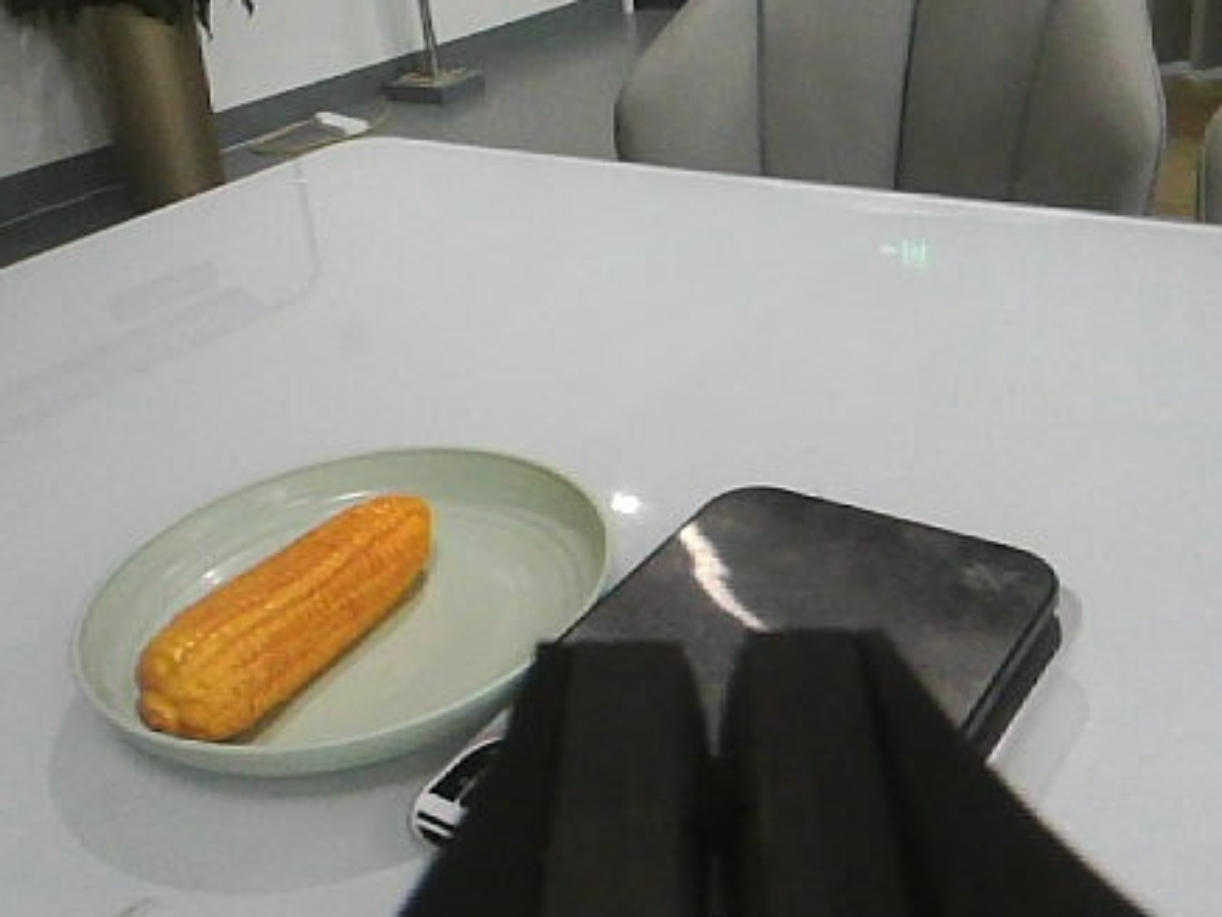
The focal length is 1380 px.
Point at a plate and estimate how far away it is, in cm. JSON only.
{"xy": [517, 562], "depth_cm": 55.6}
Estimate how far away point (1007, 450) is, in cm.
62.1
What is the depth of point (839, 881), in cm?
8.3
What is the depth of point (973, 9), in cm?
119.2
